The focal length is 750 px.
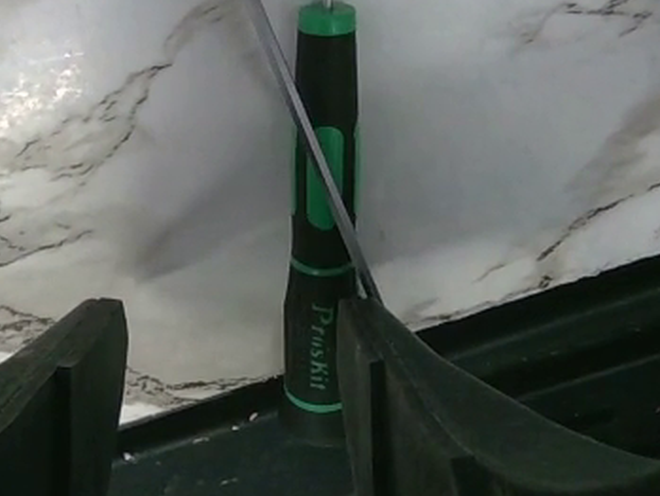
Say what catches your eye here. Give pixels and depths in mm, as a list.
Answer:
- green-handled screwdriver (318,197): 147 mm

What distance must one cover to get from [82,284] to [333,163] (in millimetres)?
63

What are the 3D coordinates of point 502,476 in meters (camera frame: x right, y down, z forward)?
(0.014, 0.018, 0.062)

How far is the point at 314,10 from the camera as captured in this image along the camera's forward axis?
128 mm

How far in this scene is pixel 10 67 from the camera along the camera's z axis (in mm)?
130

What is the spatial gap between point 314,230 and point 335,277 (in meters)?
0.012

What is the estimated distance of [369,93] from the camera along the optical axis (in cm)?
14.1

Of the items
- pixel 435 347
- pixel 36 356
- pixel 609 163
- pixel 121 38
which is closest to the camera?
pixel 36 356

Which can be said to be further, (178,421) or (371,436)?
(178,421)

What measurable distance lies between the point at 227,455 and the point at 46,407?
11.0cm

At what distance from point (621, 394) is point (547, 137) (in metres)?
0.073

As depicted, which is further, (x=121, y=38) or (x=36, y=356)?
(x=121, y=38)

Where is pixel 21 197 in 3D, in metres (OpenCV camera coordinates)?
(-0.063, -0.010, 0.146)

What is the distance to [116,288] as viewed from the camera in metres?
0.162

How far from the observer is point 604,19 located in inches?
5.39

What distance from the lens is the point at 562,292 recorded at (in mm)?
176

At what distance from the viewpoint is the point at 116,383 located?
0.451 feet

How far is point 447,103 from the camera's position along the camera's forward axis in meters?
0.143
